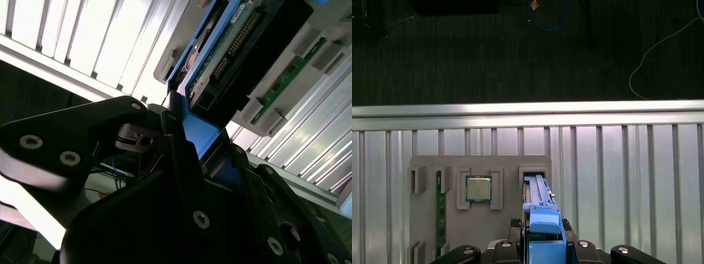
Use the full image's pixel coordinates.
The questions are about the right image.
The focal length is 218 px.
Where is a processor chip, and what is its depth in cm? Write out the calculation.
Position in the image: (479, 189)
Edge pixels: (478, 175), (478, 202)
Size in pixels = 202 - 175 = 27 px
Physical size ≈ 3.7 cm
Distance = focal length * physical size / size in pixels = 218 * 3.7 / 27 = 29.9 cm
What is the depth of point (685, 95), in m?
1.168
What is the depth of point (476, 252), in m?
0.101
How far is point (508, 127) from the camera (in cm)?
32.7
